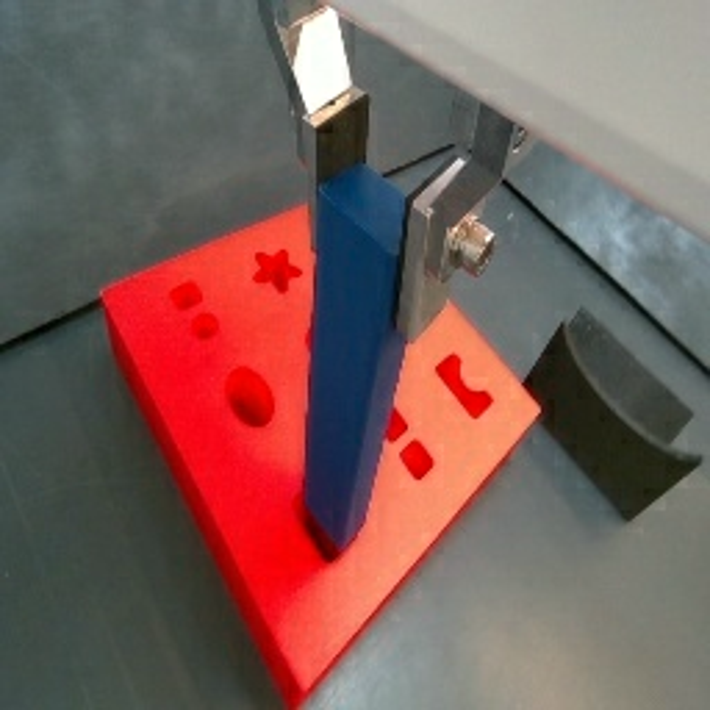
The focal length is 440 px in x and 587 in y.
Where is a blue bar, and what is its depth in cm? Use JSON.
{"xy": [356, 345], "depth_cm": 15.3}
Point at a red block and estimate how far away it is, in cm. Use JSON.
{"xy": [212, 342], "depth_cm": 29.1}
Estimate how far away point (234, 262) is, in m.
0.333
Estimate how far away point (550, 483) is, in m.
0.360
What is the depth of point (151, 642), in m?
0.242
